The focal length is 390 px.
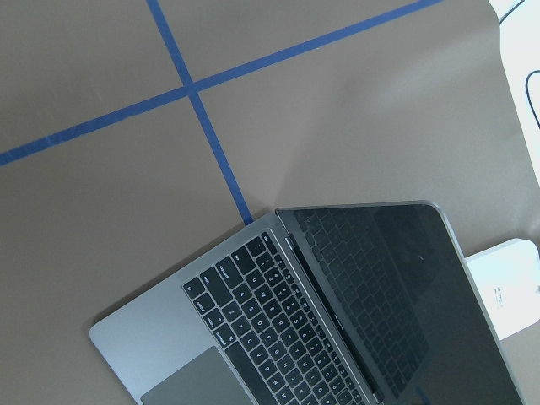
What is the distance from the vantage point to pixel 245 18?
1.325 feet

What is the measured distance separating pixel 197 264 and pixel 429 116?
0.33 m

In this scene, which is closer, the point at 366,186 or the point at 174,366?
the point at 174,366

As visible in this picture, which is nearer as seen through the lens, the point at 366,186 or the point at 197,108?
the point at 197,108

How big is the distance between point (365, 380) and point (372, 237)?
0.24 meters

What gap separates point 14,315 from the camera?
1.142ft

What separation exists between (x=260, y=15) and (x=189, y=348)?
1.144ft

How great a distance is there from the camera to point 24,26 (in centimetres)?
34.2

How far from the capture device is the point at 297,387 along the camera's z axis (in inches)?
16.86

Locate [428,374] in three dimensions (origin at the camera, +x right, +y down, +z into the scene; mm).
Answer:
(141, 152, 349)

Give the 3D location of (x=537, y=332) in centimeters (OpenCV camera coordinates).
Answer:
(37.8, 18.2, 55.0)

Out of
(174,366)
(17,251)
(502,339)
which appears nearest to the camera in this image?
(17,251)

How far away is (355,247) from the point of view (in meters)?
0.33

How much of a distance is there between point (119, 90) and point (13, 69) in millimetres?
88

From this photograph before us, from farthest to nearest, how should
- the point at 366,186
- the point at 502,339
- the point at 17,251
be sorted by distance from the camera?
the point at 502,339 > the point at 366,186 > the point at 17,251

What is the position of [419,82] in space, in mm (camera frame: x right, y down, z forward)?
(181, -147, 473)

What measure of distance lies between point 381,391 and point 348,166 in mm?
266

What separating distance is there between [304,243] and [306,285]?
0.167 ft

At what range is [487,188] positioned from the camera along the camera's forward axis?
1.681 ft

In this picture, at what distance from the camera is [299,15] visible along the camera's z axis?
422 mm

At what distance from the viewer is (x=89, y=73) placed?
0.36 metres

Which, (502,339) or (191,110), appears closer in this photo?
(191,110)

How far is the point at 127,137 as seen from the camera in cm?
37.2
